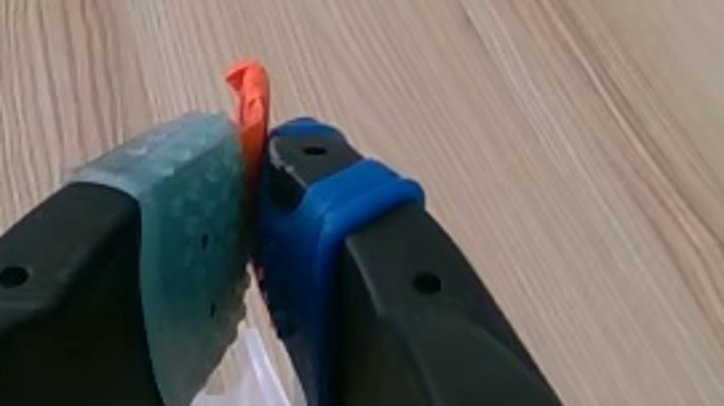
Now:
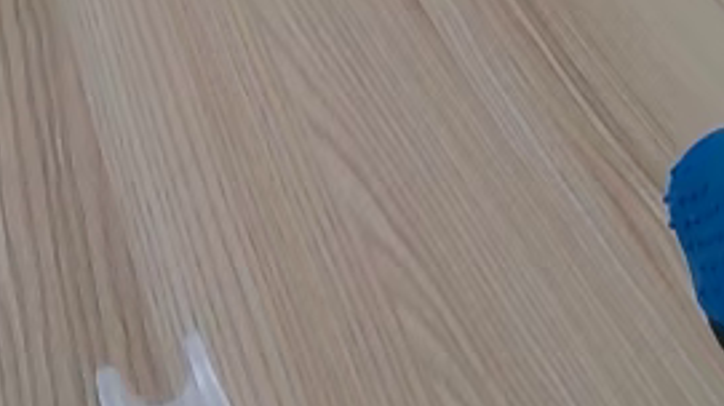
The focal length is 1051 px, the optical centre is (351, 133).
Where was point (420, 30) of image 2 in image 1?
[471, 48]
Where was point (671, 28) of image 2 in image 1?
[714, 57]
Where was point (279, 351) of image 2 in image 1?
hidden
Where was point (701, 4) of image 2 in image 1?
out of view
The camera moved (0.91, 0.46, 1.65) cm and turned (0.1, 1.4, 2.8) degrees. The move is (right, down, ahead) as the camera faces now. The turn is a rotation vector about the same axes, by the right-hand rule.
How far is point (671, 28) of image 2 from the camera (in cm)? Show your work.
In image 1: (714, 57)
Lens distortion: small
Corrected for the turn = (714, 57) rotated by (-0.1, -1.4, -2.8) degrees = (681, 43)
Parallax in y = 43 - 28 = 15 px
Pixels from centre = 43 - 133 = -90 px
Depth = (focal length * move down - pixels from centre * move ahead) / parallax = (1051 * 0.46 - (-90) * 1.65) / 15 = (483.46 - (-148.5)) / 15 = 631.96 / 15 = 42.1 cm
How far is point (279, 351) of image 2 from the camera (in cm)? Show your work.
In image 1: hidden, so can't triangulate
Estimated depth ~ 33.2 cm
